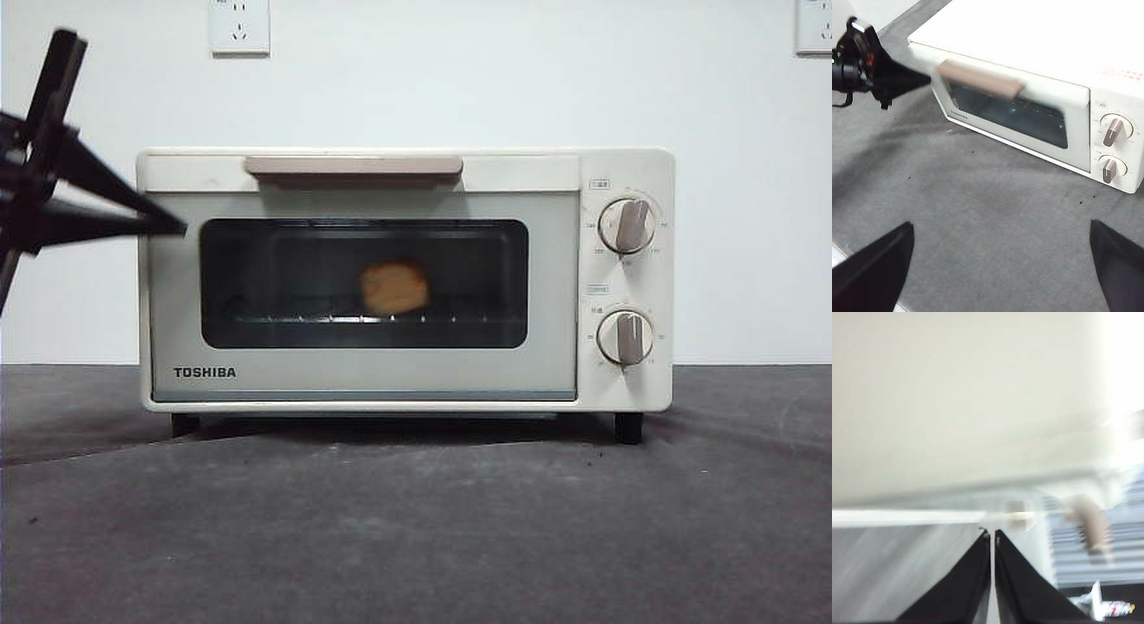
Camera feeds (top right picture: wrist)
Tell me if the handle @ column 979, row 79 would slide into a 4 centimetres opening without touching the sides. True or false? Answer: True
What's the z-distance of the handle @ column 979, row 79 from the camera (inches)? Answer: 16.4 inches
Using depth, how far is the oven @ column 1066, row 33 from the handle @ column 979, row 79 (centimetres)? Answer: 12.4 centimetres
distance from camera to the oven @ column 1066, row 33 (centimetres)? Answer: 40.7 centimetres
